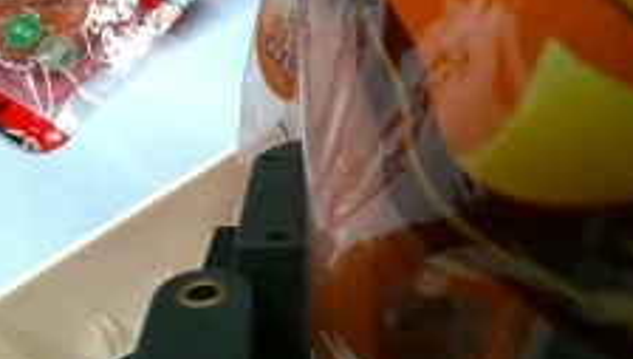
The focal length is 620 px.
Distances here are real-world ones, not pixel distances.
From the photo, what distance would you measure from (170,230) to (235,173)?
0.093 feet

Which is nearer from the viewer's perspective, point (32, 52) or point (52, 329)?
point (52, 329)

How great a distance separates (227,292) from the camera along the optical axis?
0.259 ft

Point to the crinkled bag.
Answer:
(628,94)

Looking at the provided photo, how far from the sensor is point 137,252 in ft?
0.64

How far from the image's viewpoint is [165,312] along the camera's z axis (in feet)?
0.25

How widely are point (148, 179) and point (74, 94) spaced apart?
2.32 inches

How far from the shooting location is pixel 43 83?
0.28 meters

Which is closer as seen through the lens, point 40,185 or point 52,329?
point 52,329

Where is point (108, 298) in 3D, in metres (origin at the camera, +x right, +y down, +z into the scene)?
(-0.065, 0.037, 0.196)

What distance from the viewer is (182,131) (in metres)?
0.28

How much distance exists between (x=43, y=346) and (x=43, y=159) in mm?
100

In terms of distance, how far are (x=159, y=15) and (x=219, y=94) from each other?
0.171ft

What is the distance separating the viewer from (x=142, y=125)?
27.6 cm

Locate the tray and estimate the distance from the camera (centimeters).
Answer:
(74,278), 18.1 centimeters

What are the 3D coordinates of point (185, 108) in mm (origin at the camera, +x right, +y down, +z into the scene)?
(-61, -33, 285)

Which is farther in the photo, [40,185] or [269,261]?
[40,185]

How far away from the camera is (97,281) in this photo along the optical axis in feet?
0.62

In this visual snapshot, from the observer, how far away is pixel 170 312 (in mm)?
75
